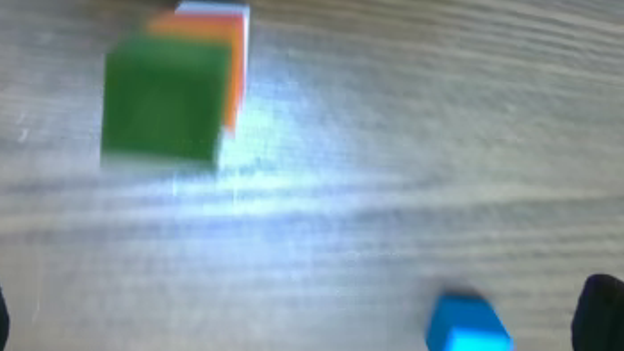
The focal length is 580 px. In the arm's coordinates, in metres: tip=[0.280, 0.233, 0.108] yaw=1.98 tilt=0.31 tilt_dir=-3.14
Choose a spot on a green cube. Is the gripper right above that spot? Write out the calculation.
Green cube: at (161, 106)
Going straight down, the gripper lands at: (272, 87)
Gap right in the picture ~ -0.025 m
Gap up in the picture ~ 0.023 m (measured parallel to the ground, though from here the point appears below the landing spot)
Picture right, in the arm's axes = (cos(yaw), sin(yaw)) = (cos(1.98), sin(1.98)) = (-0.398, 0.917)
Picture up, in the arm's axes = (-sin(yaw), cos(yaw)) = (-0.917, -0.398)
Move = gap right * picture right + gap up * picture up = -0.025 * (-0.398, 0.917) + 0.023 * (-0.917, -0.398) = (-0.011, -0.032) m
New position = tip + move = (0.280, 0.233) + (-0.011, -0.032) = (0.269, 0.201) m
Distance to move = sqrt((-0.011)**2 + (-0.032)**2) = 0.034 m
Lined up (within 0.02 m)? 0.034 >= 0.02, so no
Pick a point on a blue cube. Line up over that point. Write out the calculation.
Blue cube: at (468, 339)
Going straight down, the gripper lands at: (272, 87)
Gap right in the picture ~ 0.078 m
Gap up in the picture ~ -0.105 m
Picture right, in the arm's axes = (cos(yaw), sin(yaw)) = (cos(1.98), sin(1.98)) = (-0.398, 0.917)
Picture up, in the arm's axes = (-sin(yaw), cos(yaw)) = (-0.917, -0.398)
Move = gap right * picture right + gap up * picture up = 0.078 * (-0.398, 0.917) + (-0.105) * (-0.917, -0.398) = (0.065, 0.113) m
New position = tip + move = (0.280, 0.233) + (0.065, 0.113) = (0.345, 0.346) m
Distance to move = sqrt(0.065**2 + 0.113**2) = 0.130 m
Lined up to begin with (within 0.02 m)? 0.130 >= 0.02, so no
